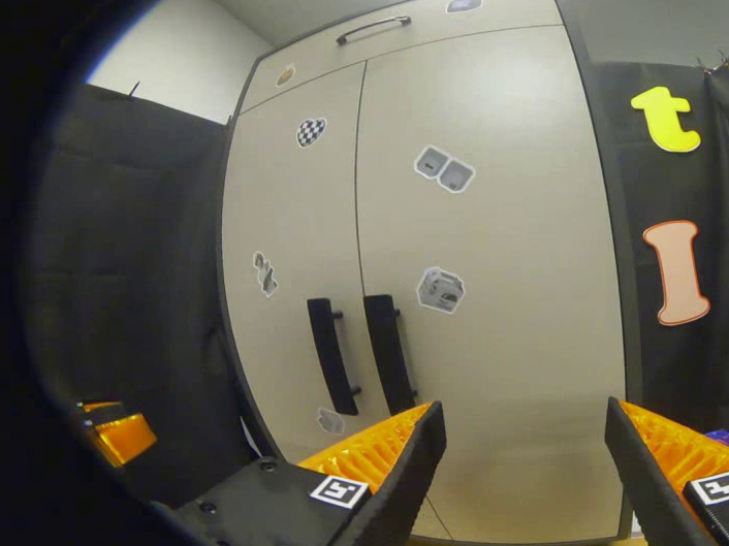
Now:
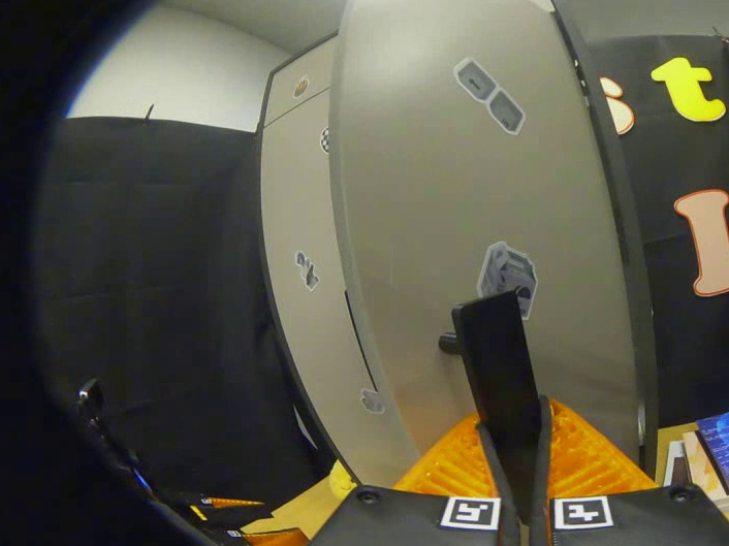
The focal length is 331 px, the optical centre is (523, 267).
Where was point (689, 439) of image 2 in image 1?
hidden
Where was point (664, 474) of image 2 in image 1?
hidden
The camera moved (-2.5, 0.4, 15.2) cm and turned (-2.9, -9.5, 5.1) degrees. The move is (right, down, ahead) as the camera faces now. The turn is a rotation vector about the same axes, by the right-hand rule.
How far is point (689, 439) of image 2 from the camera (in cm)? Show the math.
In image 1: hidden, so can't triangulate
Depth by eye: about 56.5 cm
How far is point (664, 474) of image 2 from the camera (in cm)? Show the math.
In image 1: hidden, so can't triangulate
Depth by eye: about 52.1 cm
